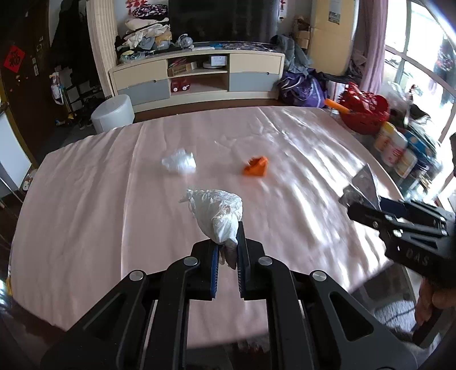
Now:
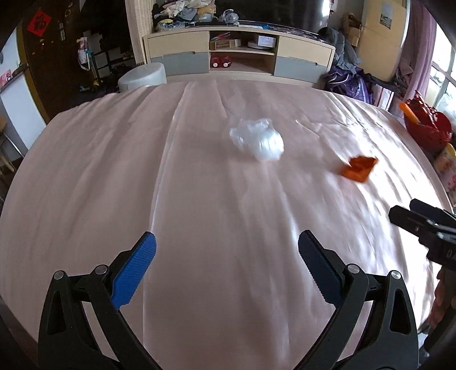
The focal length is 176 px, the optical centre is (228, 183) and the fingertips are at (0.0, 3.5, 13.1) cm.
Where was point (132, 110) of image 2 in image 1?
[106, 151]
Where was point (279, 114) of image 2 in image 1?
[202, 140]
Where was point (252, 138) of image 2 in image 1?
[173, 163]
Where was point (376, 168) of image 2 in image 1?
[280, 163]
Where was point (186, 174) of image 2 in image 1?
[141, 190]
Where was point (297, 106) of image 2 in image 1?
[221, 129]
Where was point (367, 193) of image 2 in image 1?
[266, 183]
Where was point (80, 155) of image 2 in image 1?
[76, 187]
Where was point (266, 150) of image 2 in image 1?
[182, 169]
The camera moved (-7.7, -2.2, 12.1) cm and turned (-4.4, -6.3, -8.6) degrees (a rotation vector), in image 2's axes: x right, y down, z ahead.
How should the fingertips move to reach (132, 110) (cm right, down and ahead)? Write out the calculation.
Same point in image 1: (106, 151)
Lens distortion: too large to triangulate
Depth by eye ≈ 25.5 cm
Right of the camera ≈ -16.8 cm
Down from the camera ≈ -12.7 cm
Offset = (right, down, depth) - fingertips = (-16.8, -12.7, 25.5) - (0.0, 3.5, 13.1) = (-16.8, -16.2, 12.4) cm
Between the fingers? no
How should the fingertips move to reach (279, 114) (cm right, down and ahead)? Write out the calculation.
Same point in image 1: (202, 140)
Lens distortion: too large to triangulate
Depth by eye ≈ 25.3 cm
Right of the camera ≈ 8.1 cm
Down from the camera ≈ -10.7 cm
Offset = (right, down, depth) - fingertips = (8.1, -10.7, 25.3) - (0.0, 3.5, 13.1) = (8.1, -14.2, 12.2) cm
Between the fingers? no
